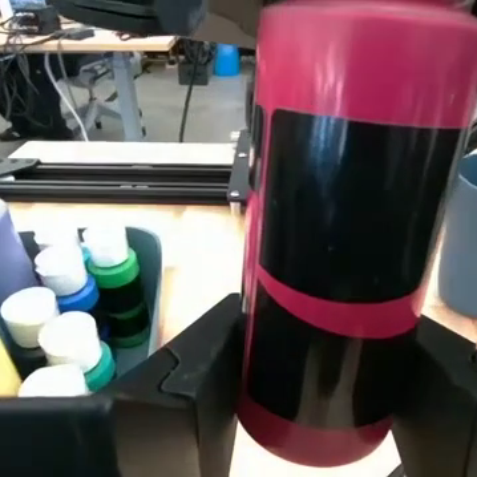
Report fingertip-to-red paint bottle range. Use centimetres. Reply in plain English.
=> It's 4.7 centimetres.
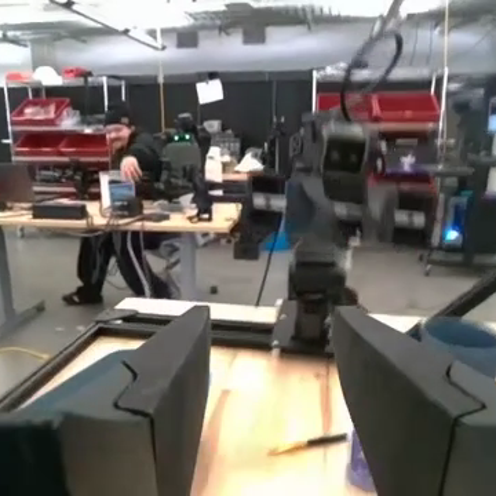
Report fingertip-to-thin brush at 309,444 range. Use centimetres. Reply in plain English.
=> It's 44.4 centimetres.
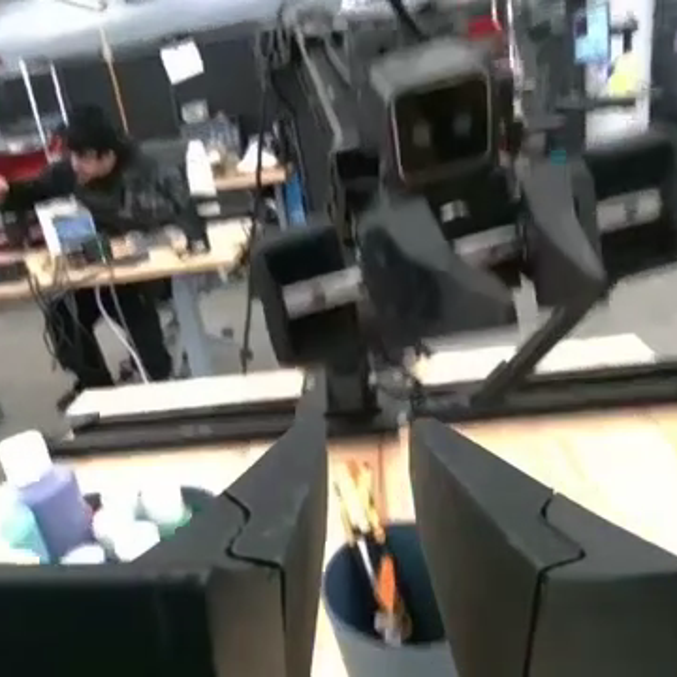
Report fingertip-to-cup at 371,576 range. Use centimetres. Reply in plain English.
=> It's 22.1 centimetres.
